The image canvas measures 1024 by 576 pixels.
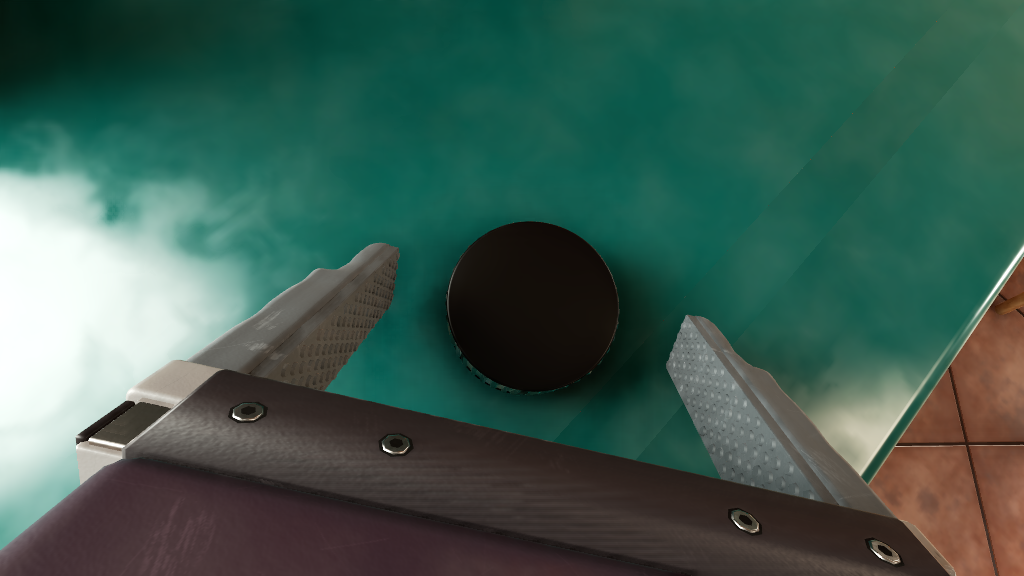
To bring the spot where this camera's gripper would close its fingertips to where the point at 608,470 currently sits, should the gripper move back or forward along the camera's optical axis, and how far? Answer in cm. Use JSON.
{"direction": "back", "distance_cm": 11.4}

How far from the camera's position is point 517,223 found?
0.187 metres

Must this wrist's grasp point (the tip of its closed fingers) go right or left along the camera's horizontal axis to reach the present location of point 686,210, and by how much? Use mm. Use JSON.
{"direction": "right", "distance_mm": 75}

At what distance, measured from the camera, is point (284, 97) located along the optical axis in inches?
8.94

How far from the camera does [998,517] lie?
111.0cm

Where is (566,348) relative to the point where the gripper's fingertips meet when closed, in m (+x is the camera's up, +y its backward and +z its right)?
(-0.014, 0.009, 0.011)

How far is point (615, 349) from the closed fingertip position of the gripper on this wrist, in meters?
0.049

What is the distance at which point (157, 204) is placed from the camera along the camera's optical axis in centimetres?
20.8

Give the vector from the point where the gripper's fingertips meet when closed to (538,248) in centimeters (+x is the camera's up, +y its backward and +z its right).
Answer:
(2.3, 0.0, 0.1)

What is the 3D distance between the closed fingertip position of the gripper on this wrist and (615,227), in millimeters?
68

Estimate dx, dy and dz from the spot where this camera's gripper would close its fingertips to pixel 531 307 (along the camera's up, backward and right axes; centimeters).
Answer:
(0.1, 0.6, -0.2)

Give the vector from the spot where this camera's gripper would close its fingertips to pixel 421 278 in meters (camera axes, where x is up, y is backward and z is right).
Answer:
(0.012, -0.026, -0.050)

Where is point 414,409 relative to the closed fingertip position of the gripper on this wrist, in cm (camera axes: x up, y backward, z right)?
(-4.2, -1.2, -5.0)

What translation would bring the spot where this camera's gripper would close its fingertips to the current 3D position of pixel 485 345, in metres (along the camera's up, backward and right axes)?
(-0.013, 0.012, -0.019)

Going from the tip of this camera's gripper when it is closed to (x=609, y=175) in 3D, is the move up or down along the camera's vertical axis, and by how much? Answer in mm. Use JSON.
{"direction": "up", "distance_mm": 63}

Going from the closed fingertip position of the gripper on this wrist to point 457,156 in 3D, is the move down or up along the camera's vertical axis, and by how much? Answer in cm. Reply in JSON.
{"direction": "up", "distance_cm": 7.1}

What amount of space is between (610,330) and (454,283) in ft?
0.200

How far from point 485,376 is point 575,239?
6.3 centimetres

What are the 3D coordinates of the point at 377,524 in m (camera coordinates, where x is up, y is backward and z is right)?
(-0.026, -0.053, -0.015)

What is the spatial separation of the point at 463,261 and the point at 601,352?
6.2 cm
